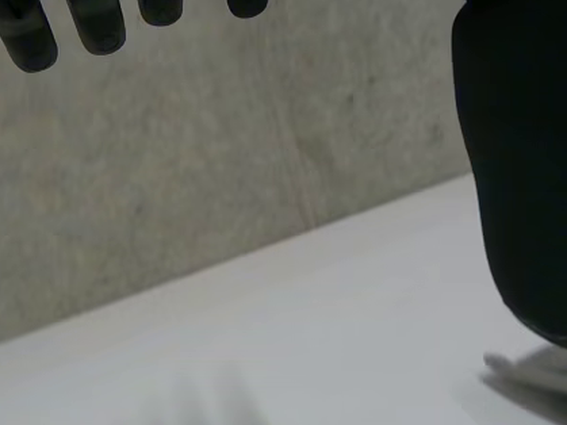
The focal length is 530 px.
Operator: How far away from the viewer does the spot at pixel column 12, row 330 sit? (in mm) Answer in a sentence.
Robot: It's about 625 mm away.
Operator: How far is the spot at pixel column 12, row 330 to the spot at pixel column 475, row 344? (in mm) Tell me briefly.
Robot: About 539 mm.
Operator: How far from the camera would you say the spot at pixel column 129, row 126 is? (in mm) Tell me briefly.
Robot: 639 mm or so.
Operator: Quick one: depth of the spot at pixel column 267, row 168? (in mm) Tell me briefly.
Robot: About 694 mm.
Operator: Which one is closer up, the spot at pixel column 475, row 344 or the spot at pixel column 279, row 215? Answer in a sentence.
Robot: The nearer one is the spot at pixel column 475, row 344.
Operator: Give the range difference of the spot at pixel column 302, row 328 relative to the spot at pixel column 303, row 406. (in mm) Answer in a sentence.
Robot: I'd say 105 mm.
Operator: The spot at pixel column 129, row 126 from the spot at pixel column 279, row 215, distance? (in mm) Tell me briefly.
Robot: About 222 mm, straight-line.
